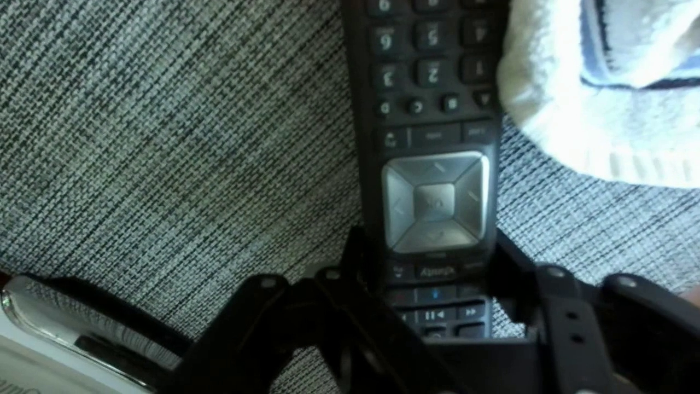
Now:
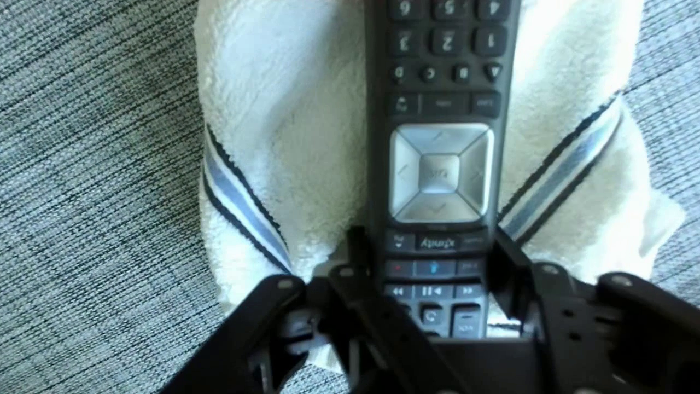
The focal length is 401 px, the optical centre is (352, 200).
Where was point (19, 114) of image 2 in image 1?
out of view
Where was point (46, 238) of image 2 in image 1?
[191, 115]
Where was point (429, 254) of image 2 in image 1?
moved
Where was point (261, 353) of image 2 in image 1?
on the gripper
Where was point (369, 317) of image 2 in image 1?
on the gripper
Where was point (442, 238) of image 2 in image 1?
moved
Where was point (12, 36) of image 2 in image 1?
out of view
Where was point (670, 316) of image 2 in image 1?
on the gripper
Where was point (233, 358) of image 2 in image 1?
on the gripper
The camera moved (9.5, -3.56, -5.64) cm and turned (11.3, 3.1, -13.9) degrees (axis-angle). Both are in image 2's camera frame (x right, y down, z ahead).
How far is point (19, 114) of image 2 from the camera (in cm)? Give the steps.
Match in image 1: out of view, so can't triangulate
Depth by eye ~ 19.2 cm
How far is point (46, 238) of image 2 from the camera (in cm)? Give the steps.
Match in image 1: (191, 115)
Lens distortion: small
Corrected for the turn = (191, 115) rotated by (-11.3, -3.1, 13.9) degrees = (187, 155)
Shift in x = 187 - 46 = 141 px
Pixels from centre = 187 - 352 = -165 px
Depth = (focal length * move right - pixels from centre * move ahead) / shift = (401 * 9.5 - (-165) * (-5.64)) / 141 = (3809.5 - 930.6) / 141 = 2878.9 / 141 = 20.4 cm
